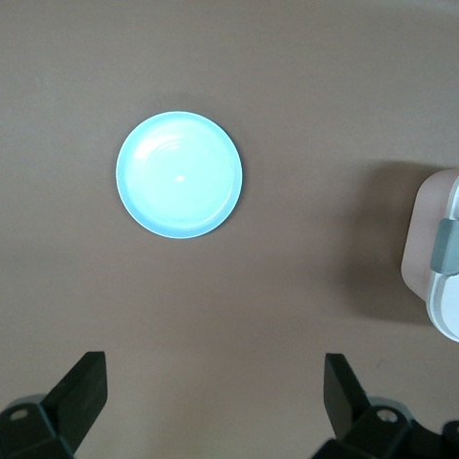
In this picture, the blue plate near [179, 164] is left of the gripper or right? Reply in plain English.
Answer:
Horizontally, the blue plate is offset from the gripper to the left.
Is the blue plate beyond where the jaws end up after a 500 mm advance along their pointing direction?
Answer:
No.
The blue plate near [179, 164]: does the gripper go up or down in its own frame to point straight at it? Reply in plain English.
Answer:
For pointing at the blue plate near [179, 164], the required vertical shift in the gripper's own frame is up.
